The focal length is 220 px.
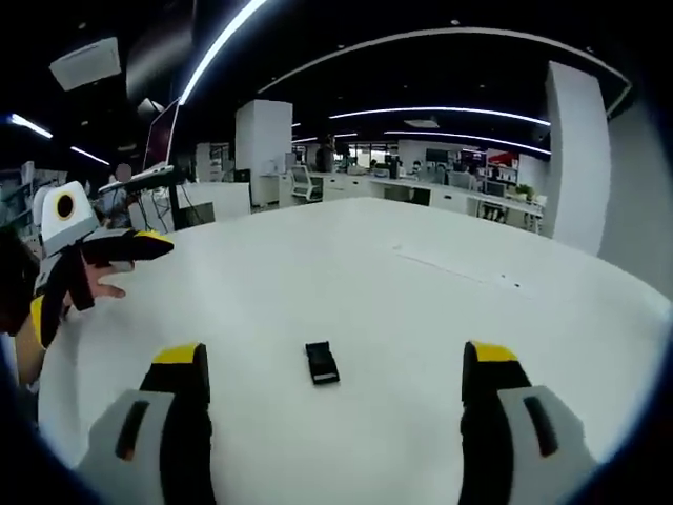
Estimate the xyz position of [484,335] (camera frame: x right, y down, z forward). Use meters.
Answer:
(0.147, 0.083, 0.173)

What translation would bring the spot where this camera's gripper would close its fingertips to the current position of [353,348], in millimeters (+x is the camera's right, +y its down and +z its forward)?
(4, 26, 45)

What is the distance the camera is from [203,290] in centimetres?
24.2

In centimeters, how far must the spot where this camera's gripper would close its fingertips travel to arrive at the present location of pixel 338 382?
4.2

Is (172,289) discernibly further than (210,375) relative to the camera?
Yes

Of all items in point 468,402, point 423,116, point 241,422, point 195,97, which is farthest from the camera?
point 423,116

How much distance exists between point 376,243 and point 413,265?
0.345ft

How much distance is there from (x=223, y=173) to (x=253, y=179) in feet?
4.436

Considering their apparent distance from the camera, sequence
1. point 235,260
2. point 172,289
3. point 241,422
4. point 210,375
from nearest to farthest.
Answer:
point 241,422 → point 210,375 → point 172,289 → point 235,260

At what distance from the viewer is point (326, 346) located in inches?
6.58

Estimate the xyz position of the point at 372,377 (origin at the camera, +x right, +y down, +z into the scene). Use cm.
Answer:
(2.7, 9.3, 14.4)

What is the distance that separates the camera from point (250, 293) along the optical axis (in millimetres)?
246

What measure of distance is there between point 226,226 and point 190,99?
484.0 centimetres

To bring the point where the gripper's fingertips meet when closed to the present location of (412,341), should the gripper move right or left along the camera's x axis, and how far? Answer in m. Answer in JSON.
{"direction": "right", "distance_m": 0.057}

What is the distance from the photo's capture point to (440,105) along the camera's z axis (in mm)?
3342

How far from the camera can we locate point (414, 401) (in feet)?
0.395

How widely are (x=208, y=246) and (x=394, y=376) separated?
394mm

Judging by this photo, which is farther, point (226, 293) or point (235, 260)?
point (235, 260)

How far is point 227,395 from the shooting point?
119 millimetres

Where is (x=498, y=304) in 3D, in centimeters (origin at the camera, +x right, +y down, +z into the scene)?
(20.3, 6.7, 21.7)

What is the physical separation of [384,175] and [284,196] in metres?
1.770

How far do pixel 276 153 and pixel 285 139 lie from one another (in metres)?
0.404

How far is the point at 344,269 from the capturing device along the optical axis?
311 mm

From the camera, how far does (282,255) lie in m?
0.354

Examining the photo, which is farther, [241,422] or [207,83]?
[207,83]

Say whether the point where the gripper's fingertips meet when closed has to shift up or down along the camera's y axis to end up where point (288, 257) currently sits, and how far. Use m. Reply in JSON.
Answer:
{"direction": "up", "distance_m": 0.046}

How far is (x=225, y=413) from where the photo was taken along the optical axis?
0.104 metres
